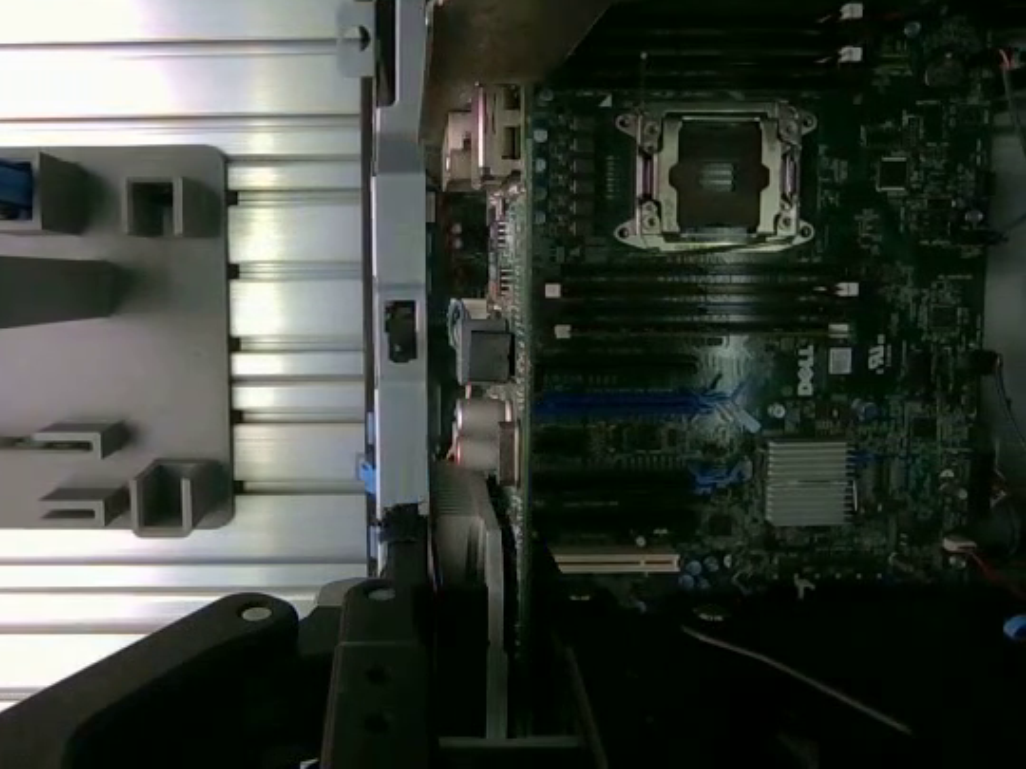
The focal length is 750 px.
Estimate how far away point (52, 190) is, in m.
0.370
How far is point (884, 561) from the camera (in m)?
0.395
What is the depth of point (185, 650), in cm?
9.0
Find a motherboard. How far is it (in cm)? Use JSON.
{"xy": [736, 283], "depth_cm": 38.3}
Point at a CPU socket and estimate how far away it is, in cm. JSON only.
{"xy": [719, 162], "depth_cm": 37.8}
